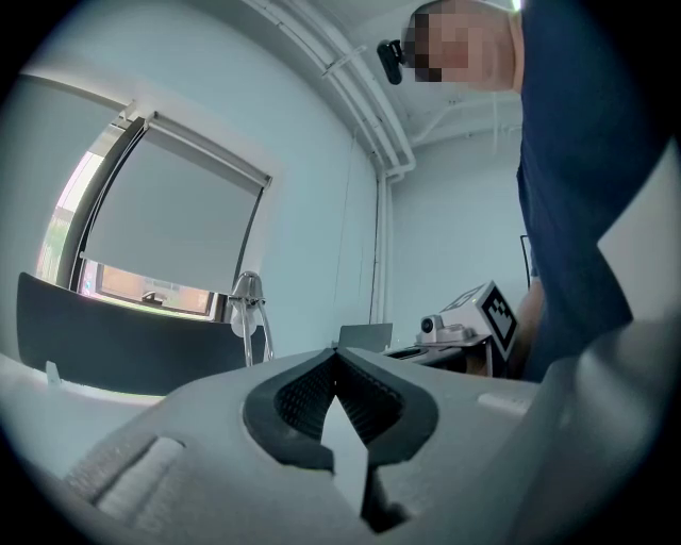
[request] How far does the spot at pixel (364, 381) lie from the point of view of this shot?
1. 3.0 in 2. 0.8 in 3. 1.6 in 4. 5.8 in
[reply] 1. 3.0 in
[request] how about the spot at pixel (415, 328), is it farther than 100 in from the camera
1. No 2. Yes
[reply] 1. No
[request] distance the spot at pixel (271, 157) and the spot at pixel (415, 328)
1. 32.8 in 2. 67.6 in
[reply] 2. 67.6 in
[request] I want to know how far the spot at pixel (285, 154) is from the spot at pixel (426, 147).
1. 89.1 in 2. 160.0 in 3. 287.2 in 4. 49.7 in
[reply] 1. 89.1 in
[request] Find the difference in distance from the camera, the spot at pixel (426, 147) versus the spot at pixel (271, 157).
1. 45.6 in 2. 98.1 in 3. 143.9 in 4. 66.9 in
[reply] 1. 45.6 in
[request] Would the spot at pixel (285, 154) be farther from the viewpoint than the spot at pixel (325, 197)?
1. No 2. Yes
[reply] 1. No
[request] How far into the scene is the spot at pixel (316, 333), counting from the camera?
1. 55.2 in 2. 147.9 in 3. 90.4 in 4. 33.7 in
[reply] 4. 33.7 in
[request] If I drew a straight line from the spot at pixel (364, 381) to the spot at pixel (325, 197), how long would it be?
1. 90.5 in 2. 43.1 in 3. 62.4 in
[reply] 2. 43.1 in
